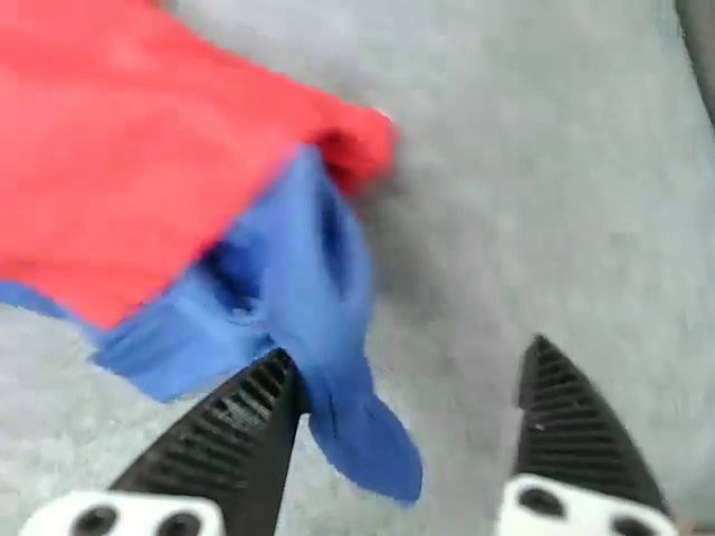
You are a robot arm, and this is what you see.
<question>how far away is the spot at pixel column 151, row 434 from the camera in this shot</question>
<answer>Maybe 10.7 inches.</answer>
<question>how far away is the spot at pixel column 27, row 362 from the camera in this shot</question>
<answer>Maybe 10.5 inches.</answer>
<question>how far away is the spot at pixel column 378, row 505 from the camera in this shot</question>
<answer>Maybe 11.1 inches.</answer>
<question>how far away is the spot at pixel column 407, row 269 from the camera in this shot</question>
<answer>Maybe 10.9 inches.</answer>
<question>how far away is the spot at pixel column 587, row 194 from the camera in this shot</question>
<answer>Maybe 11.0 inches.</answer>
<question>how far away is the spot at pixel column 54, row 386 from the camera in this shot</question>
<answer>Maybe 10.5 inches.</answer>
